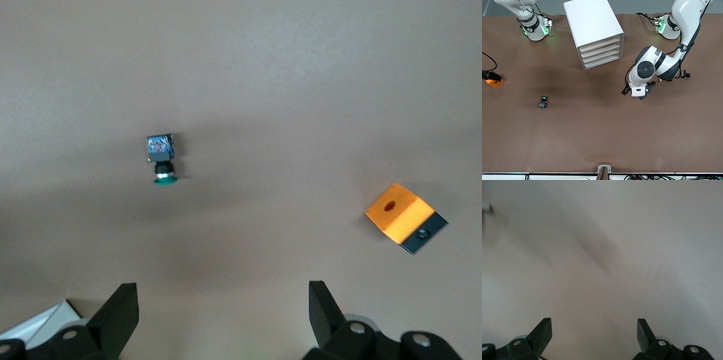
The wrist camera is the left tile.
> how far left right up down to get on the button at pixel 159,157
[A] 11 cm right / 6 cm down [B] 11 cm right / 6 cm up [C] 11 cm left / 6 cm up [D] 11 cm left / 6 cm down
[C]
> Lateral shift needed to align the end effector with the orange cube at pixel 405,216?
[A] 25 cm left [B] 25 cm right
[B]
